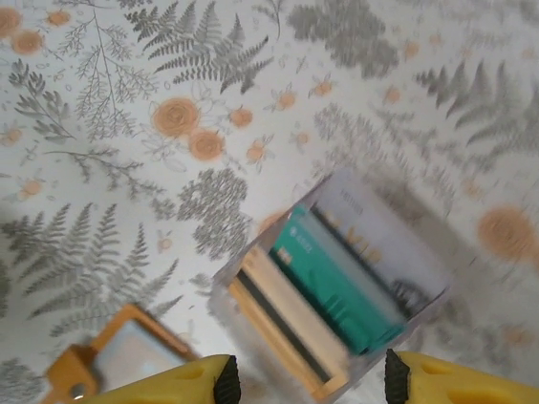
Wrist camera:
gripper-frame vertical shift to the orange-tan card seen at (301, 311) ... Down by 6 centimeters
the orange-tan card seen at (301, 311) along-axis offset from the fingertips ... 11 centimeters
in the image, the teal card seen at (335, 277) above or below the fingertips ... Above
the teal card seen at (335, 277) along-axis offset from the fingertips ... 11 centimeters
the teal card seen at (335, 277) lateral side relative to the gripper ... Right
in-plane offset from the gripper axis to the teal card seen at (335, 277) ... Right by 2 centimeters, down by 5 centimeters
